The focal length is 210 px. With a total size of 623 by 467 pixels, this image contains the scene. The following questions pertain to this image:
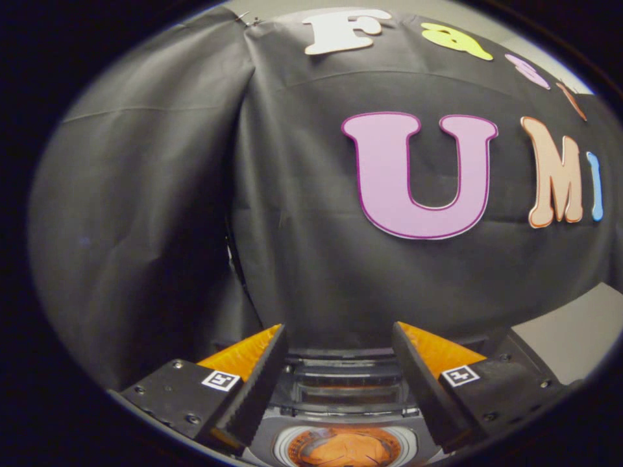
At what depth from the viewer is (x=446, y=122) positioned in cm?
30.0

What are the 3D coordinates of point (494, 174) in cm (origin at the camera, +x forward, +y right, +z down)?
(29.8, 36.2, -14.8)

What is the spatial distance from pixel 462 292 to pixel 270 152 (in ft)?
1.798

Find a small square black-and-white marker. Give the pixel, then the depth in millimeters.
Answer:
(220, 380), 63 millimeters

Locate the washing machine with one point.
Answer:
[345,405]

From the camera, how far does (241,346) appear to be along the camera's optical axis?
0.346 feet

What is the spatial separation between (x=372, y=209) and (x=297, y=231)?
0.163 m

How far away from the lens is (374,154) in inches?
14.54

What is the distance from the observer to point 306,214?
0.436 m

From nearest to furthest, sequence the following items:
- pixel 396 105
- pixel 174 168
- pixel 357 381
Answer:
1. pixel 357 381
2. pixel 174 168
3. pixel 396 105

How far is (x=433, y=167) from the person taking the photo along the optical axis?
1.121 feet

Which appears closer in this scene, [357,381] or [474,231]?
[357,381]

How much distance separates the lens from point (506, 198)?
0.300 m

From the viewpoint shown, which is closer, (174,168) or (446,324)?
(174,168)

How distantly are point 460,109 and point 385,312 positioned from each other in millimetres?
547

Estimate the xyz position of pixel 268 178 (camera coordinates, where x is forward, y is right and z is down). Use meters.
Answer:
(0.415, -0.090, -0.127)

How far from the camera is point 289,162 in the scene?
413 mm

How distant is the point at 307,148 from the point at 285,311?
42.0cm

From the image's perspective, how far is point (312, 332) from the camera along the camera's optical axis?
1.588 feet
